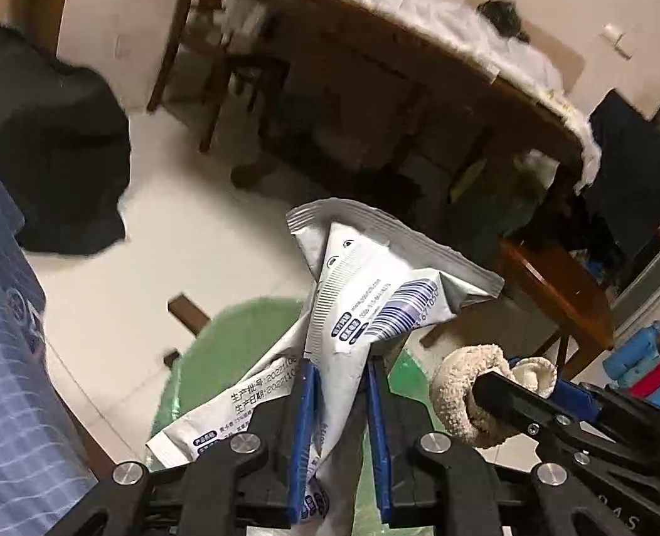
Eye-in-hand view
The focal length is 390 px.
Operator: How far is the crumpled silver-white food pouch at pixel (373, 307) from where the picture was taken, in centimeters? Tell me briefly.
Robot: From the lens, the crumpled silver-white food pouch at pixel (373, 307) is about 12.2 centimeters away.
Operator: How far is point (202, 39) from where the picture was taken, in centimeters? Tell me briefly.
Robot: From the lens, point (202, 39) is about 131.2 centimeters away.
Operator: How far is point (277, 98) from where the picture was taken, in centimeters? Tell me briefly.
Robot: From the lens, point (277, 98) is about 164.8 centimeters away.
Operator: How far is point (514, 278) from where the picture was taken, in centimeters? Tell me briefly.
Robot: From the lens, point (514, 278) is about 87.4 centimeters away.
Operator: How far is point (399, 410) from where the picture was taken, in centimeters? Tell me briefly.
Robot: From the lens, point (399, 410) is about 8.8 centimeters away.
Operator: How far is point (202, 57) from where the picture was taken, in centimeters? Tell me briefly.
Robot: From the lens, point (202, 57) is about 157.1 centimeters away.
